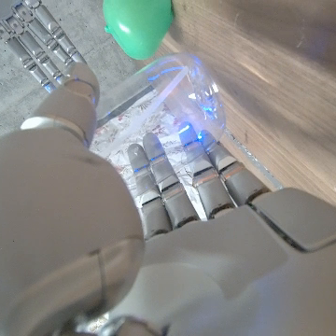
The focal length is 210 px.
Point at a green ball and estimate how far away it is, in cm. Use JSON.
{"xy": [138, 22], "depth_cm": 22.2}
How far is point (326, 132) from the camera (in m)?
0.138
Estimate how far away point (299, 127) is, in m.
0.157
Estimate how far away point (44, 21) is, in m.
0.316
